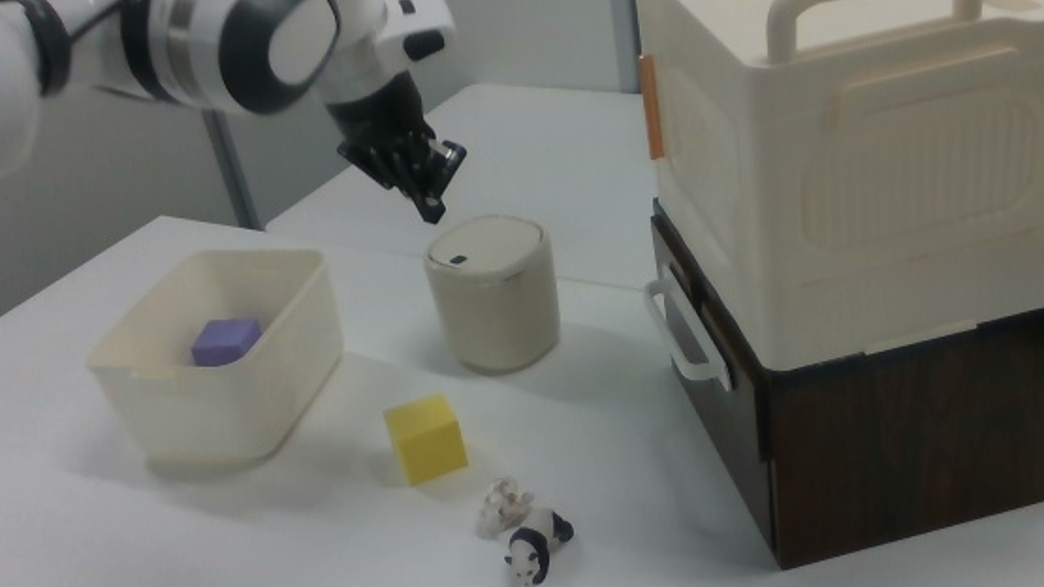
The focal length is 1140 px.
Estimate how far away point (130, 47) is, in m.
0.791
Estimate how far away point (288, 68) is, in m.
0.787
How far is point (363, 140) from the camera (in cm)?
94.4
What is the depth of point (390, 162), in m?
1.002
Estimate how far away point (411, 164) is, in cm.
99.1
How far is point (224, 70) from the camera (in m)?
0.763
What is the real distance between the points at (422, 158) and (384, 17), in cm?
13.6
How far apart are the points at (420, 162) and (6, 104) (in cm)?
41.5
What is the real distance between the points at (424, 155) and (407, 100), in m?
0.055
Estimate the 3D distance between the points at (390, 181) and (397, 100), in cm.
12.0
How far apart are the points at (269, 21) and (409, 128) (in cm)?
19.8
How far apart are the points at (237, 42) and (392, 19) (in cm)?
15.9
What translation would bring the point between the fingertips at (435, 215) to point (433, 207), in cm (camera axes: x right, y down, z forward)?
0.2, -0.4, -2.3
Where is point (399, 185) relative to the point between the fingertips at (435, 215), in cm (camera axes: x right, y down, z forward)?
-2.6, -2.2, -4.2
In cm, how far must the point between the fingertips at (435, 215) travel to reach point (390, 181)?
5.8
